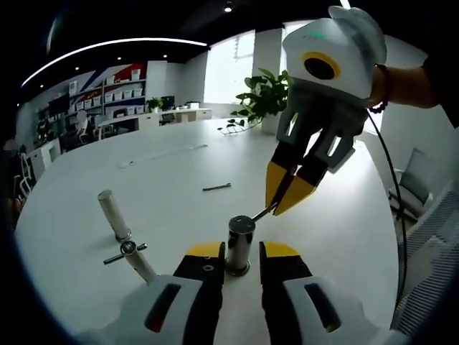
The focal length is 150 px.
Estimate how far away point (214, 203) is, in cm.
23.0
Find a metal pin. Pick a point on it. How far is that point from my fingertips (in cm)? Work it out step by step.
Where the fingertips would meet: at (242, 246), depth ~ 11.6 cm
Metal pin: at (241, 226), depth ~ 10.7 cm
Ahead = object depth - fingertip depth = 10.7 - 11.6 = -0.9 cm
Right of the fingertips ~ -0.2 cm
Down from the fingertips ~ -2.1 cm
Total distance = sqrt(ahead**2 + right**2 + down**2) = sqrt((-0.9)**2 + (-0.2)**2 + (-2.1)**2) = 2.3 cm
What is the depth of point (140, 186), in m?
0.250
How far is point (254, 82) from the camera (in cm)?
69.0
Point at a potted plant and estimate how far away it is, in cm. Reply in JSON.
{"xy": [263, 104], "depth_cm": 67.1}
